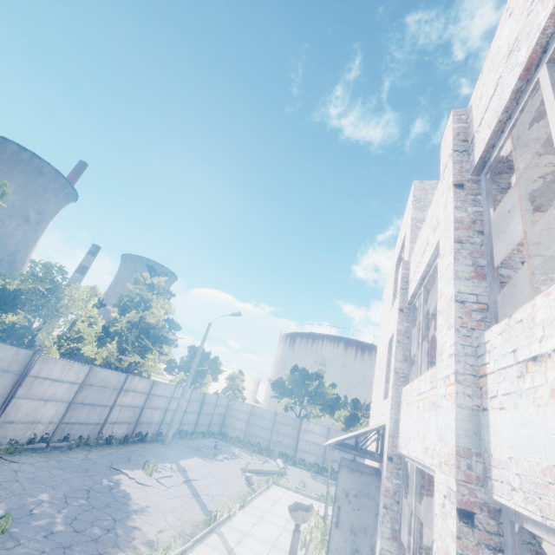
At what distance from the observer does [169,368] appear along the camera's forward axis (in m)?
31.1

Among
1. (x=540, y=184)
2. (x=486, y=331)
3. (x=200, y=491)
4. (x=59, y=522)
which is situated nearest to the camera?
(x=486, y=331)

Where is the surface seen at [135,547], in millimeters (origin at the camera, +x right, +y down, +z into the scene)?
(-3830, 7297, 7496)

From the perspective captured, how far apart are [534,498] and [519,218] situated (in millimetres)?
2865

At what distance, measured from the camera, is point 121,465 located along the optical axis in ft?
42.5

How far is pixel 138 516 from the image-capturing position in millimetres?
9094

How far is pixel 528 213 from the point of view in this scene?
4.31 metres

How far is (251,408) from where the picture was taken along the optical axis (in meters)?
31.5

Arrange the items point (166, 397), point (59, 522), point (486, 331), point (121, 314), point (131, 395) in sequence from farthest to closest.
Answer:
point (166, 397), point (121, 314), point (131, 395), point (59, 522), point (486, 331)

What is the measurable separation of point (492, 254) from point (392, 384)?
15.4ft

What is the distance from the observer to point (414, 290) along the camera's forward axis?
6.72 metres

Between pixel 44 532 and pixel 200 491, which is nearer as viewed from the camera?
pixel 44 532

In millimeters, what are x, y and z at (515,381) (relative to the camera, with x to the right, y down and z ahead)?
(1719, 755, 2004)

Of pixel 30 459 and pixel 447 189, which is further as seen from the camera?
pixel 30 459

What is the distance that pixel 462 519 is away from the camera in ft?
7.18

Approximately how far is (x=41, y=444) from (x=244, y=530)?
32.5ft

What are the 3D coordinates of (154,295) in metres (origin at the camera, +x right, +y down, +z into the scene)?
(-10.00, 1.45, 22.61)

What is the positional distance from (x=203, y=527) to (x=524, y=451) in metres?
11.6

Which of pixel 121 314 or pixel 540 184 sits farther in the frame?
pixel 121 314

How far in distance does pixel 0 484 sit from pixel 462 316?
44.3 ft

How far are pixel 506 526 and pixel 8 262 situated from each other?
296 ft

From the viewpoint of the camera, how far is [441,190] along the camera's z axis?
4.25m

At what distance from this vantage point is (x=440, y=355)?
125 inches
